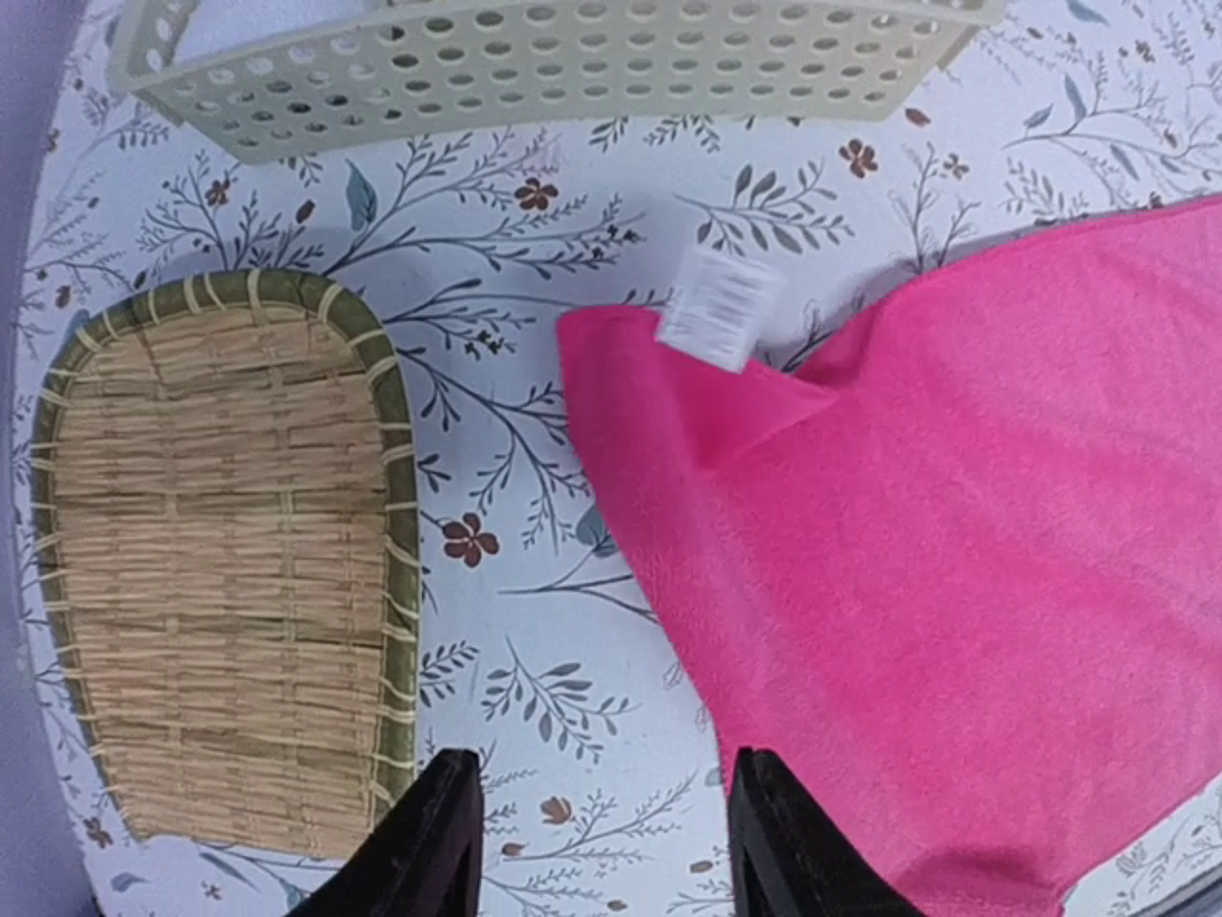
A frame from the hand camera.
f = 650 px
(1) From this view, does the small white tag appear wider than 46mm?
A: Yes
B: No
Solution: B
(2) Toward the small white tag, does the perforated basket @ (434,65) need to move up or down in the image?
A: down
B: up
Solution: A
(3) in this photo, which way does the pink towel @ (923,554) have to slide to end up at the perforated basket @ (434,65): right or left?
A: left
B: right
Solution: A
(4) In the photo, is the perforated basket @ (434,65) right or left of the small white tag?
A: right
B: left
Solution: B
(5) in the photo, does the pink towel @ (923,554) have to go down or up to get to the perforated basket @ (434,65)?
A: up
B: down
Solution: A
